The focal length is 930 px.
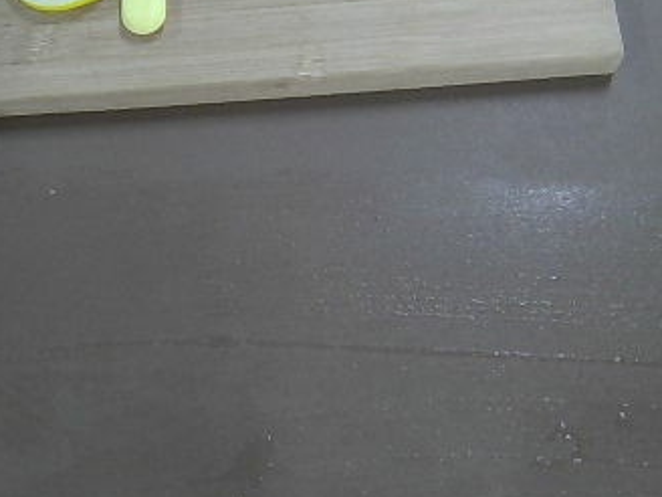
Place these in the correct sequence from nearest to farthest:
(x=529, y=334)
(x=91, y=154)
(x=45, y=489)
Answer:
(x=45, y=489)
(x=529, y=334)
(x=91, y=154)

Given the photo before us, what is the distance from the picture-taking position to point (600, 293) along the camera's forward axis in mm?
426

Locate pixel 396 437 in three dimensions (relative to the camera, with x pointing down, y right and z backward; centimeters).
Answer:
(8.0, 2.8, -40.3)

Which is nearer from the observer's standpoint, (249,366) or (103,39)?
(249,366)

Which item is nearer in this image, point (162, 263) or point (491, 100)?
point (162, 263)

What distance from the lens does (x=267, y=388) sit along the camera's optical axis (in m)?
0.409

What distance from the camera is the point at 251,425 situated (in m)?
0.403

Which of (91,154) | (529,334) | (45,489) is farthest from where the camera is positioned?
(91,154)

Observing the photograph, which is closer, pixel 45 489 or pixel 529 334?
pixel 45 489

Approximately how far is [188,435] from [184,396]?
17 mm

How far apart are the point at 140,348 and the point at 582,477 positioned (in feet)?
0.641

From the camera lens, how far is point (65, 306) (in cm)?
42.0

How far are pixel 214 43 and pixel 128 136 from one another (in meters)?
0.062

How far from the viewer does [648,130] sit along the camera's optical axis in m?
0.453

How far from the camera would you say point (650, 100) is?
45.8cm

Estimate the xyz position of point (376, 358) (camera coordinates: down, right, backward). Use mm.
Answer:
(48, 20, -414)

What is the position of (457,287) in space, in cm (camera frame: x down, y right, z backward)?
(1.8, 5.5, -42.6)

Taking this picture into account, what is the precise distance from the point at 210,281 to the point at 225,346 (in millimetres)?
31

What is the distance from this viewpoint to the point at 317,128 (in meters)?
0.452

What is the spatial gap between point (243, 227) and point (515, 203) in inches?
4.92

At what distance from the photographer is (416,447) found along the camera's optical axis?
0.401 metres

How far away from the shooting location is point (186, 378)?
410mm

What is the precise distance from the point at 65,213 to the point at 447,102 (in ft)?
0.623
